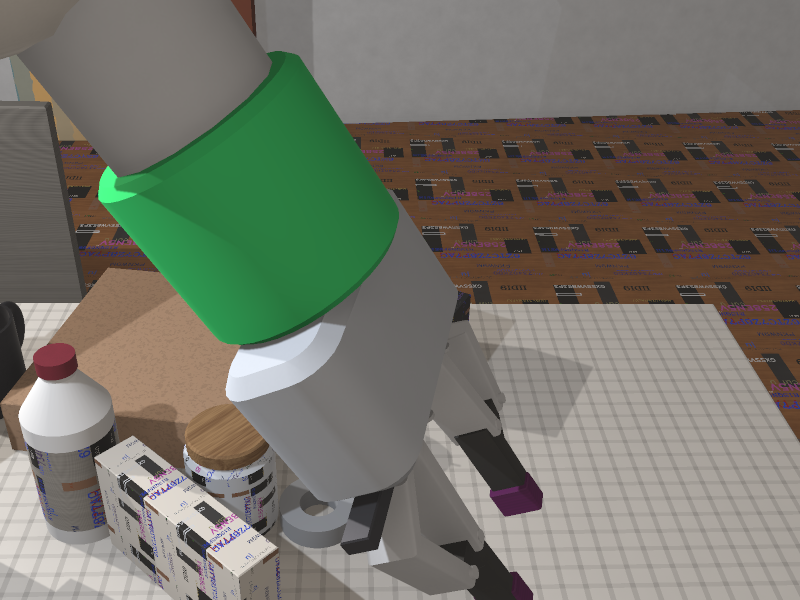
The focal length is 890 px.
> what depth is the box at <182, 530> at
24.4 inches
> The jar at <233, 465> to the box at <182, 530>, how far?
2.9 inches
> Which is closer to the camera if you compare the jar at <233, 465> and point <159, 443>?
the jar at <233, 465>
